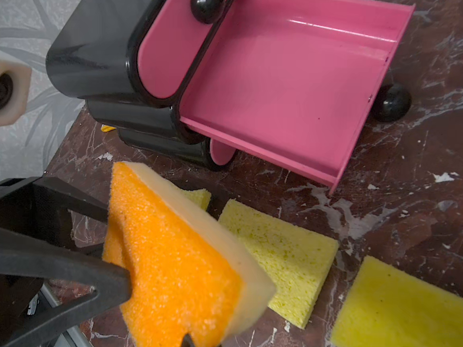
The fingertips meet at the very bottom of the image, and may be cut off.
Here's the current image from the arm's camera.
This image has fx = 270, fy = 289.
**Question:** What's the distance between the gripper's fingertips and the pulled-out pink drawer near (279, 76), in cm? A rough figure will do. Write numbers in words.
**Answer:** twenty-seven centimetres

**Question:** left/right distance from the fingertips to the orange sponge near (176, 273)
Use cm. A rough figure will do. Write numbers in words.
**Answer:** left: one centimetre

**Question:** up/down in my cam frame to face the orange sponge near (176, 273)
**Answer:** up

